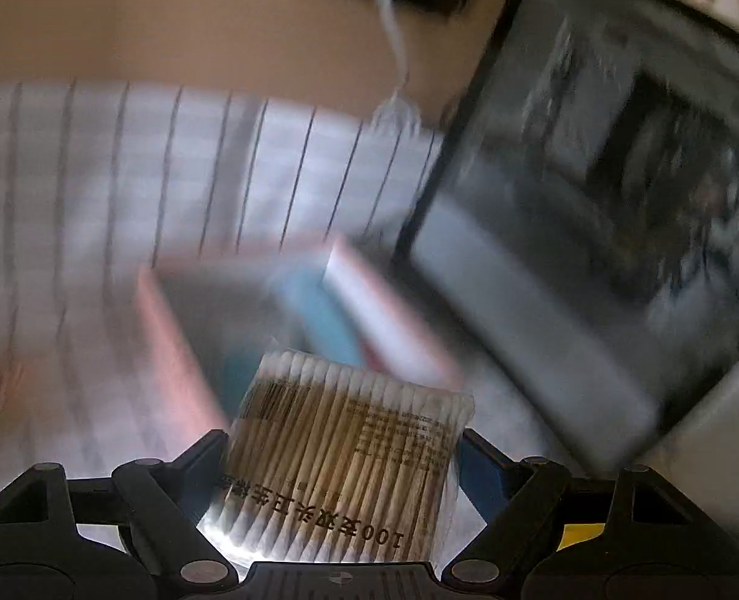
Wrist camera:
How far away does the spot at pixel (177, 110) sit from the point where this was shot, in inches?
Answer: around 13.2 in
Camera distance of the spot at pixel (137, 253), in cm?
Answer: around 35.9 cm
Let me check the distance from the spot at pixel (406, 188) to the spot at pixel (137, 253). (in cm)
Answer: around 27.8 cm
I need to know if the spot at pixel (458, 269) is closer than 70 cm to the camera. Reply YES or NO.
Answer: YES
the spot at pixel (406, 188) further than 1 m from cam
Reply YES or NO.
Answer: NO
